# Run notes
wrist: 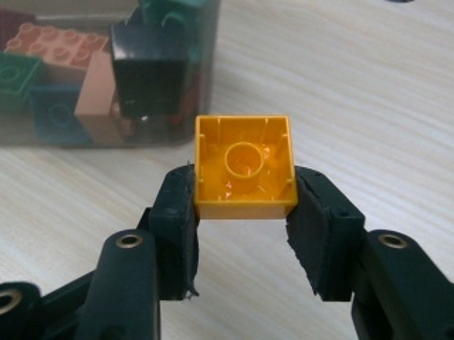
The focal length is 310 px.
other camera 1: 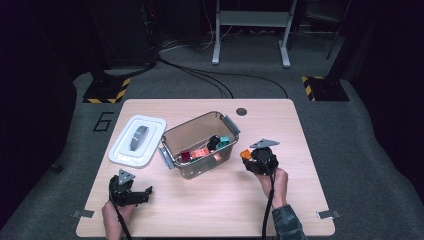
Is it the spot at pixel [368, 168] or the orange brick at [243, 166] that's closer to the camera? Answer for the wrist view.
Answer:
orange brick at [243, 166]
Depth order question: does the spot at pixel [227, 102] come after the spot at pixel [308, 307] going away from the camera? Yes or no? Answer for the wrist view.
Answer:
yes
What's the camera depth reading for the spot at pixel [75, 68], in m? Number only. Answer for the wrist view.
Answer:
0.196
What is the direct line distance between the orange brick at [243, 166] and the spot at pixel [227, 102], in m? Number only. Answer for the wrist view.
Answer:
0.118
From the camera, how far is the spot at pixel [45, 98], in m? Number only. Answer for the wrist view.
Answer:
0.175
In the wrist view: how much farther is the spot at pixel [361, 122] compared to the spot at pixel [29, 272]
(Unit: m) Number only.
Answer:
0.054
